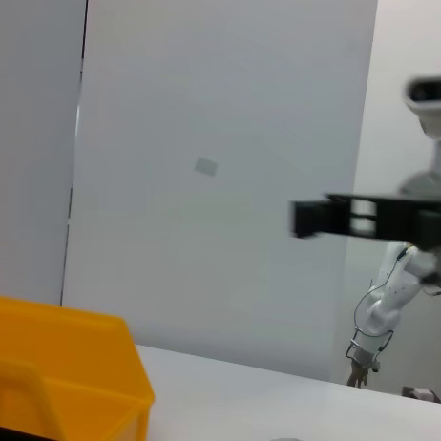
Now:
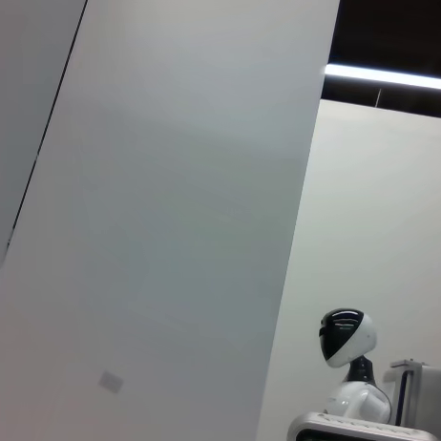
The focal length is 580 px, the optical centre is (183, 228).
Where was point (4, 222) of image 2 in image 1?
[74, 24]
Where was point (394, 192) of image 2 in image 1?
out of view
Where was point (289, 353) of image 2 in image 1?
[385, 133]
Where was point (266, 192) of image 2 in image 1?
out of view
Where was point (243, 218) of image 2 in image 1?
out of view
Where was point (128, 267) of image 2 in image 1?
[205, 51]
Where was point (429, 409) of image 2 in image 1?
out of view
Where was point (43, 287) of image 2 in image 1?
[125, 86]
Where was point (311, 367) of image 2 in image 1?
[410, 143]
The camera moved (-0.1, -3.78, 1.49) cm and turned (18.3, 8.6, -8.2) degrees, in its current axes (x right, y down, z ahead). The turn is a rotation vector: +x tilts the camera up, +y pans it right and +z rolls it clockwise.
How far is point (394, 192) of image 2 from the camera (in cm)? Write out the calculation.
Same point in image 1: out of view, so can't triangulate
Depth by eye ≈ 286.5 cm
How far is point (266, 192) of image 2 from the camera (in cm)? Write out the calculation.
Same point in image 1: out of view, so can't triangulate
Depth by eye ≈ 85.9 cm
